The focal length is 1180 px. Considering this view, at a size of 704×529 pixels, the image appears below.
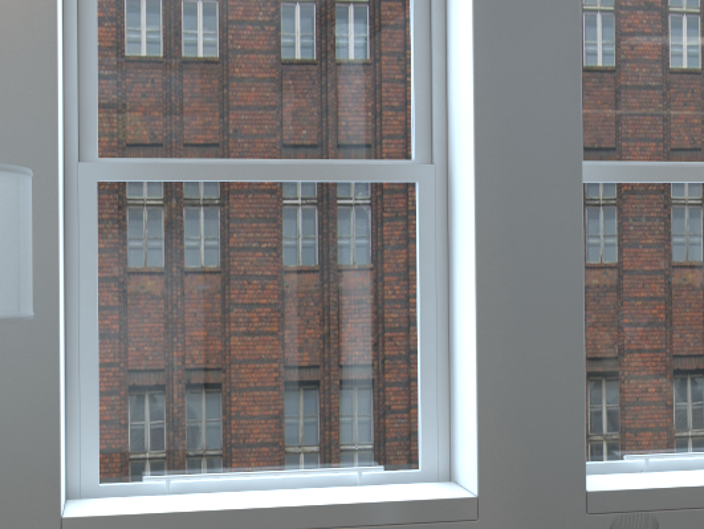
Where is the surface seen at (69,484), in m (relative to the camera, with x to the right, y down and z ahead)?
(-0.99, 0.77, 4.11)

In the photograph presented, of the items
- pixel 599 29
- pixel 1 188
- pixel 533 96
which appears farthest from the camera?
pixel 599 29

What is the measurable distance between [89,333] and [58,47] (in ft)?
3.27

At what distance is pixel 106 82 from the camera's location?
13.7ft

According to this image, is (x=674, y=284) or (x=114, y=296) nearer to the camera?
(x=114, y=296)

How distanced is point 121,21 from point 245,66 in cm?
47

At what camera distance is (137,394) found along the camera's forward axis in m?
4.16

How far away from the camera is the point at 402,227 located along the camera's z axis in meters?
4.35

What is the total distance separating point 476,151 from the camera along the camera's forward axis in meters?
4.05

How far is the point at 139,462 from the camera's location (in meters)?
4.16

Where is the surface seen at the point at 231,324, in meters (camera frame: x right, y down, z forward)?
(-0.43, 0.21, 4.22)

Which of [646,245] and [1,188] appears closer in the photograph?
[1,188]

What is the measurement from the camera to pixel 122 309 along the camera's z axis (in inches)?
163

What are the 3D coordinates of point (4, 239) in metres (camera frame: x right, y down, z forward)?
(-0.80, -0.06, 2.71)

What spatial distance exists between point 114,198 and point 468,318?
1.32 m

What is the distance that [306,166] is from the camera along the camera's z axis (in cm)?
427

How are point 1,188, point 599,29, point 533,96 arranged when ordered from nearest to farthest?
point 1,188
point 533,96
point 599,29

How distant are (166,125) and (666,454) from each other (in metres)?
2.25

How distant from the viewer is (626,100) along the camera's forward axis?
4557 millimetres

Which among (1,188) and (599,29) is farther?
(599,29)

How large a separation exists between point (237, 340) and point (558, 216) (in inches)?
48.0

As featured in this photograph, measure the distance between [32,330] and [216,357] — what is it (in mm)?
714

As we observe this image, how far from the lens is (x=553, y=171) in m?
4.11
